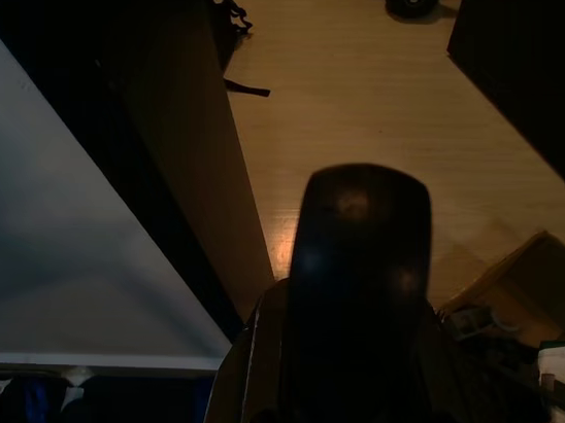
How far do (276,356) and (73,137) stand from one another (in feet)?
0.466

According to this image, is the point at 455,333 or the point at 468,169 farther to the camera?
the point at 468,169

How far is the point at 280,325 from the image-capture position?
0.250ft

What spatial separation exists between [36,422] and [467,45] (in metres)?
1.064

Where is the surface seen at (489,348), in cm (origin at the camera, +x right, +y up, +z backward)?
(31.2, -20.7, -61.5)

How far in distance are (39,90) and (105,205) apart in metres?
0.079

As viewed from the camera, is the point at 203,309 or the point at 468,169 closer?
the point at 203,309

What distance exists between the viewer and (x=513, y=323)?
0.653 m

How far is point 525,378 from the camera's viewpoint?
0.572 m

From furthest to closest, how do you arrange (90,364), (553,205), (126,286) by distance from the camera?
(553,205)
(90,364)
(126,286)

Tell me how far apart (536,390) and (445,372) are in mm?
624

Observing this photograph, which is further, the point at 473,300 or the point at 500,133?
the point at 500,133

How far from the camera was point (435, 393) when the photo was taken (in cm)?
6.5

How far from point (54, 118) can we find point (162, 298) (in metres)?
0.213

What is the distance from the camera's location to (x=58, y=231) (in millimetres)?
248

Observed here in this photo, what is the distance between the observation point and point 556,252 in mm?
582

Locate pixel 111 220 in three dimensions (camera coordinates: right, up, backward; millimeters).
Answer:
(-93, -5, -231)

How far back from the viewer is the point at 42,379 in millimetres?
633

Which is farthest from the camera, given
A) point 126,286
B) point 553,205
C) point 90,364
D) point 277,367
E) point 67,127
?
point 553,205

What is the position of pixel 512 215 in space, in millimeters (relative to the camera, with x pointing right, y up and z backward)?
(451, -8, -796)

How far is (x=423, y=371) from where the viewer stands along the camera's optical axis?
6.7 centimetres

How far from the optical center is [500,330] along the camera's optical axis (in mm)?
636

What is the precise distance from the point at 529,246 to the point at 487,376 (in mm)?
201
